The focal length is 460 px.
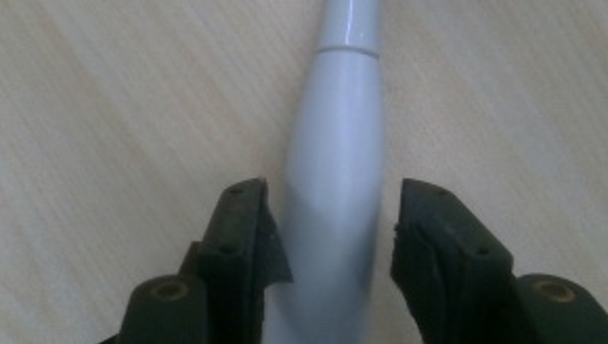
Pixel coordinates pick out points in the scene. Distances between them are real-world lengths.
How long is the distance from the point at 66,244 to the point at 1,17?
6.6cm

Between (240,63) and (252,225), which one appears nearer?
(252,225)

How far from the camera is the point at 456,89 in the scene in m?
0.133

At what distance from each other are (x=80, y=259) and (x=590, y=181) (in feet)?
0.488

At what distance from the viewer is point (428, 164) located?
132 mm

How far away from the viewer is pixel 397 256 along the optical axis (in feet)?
0.306

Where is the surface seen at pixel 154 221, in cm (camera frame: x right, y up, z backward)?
(-4.2, -1.4, -12.7)

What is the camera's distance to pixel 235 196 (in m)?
0.091

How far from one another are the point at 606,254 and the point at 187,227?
0.123 m

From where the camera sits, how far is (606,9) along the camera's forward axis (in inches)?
5.37

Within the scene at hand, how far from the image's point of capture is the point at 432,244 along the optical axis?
0.081 m

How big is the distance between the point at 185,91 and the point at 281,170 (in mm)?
35

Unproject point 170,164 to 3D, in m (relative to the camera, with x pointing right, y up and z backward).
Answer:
(-0.038, 0.002, -0.128)

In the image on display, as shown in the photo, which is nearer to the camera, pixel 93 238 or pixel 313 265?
pixel 313 265

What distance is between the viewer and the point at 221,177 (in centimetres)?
12.8

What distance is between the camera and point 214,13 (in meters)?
0.129

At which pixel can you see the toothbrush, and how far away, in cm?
(334, 217), 8.6 cm
